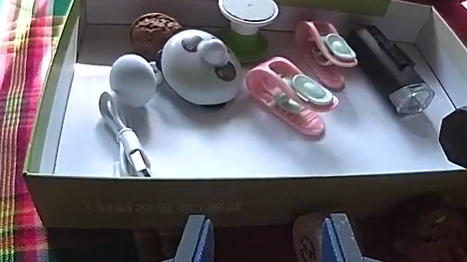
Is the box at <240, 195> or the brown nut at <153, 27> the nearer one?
The box.
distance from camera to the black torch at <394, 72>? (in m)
0.242 meters.
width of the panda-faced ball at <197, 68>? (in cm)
4.5 centimeters.
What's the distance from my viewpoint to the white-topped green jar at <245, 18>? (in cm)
22.5 centimeters.
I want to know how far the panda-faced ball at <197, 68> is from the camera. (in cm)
21.0 centimeters.
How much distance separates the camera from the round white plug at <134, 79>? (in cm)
19.3 centimeters.
